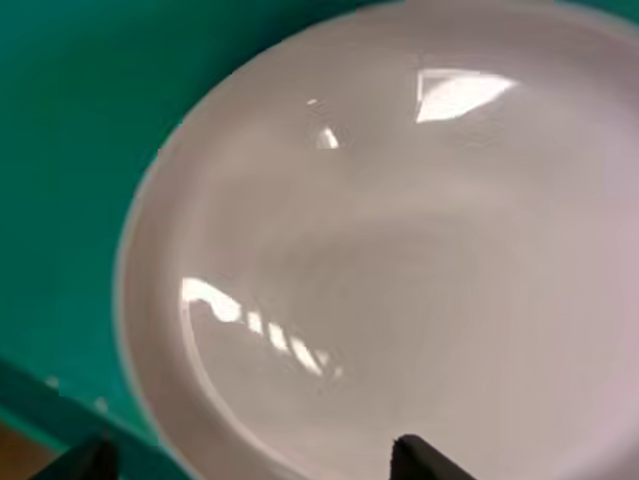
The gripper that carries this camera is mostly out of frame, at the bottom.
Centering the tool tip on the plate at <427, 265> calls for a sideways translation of 0.055 metres right.
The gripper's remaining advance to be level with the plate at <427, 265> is 0.075 metres.
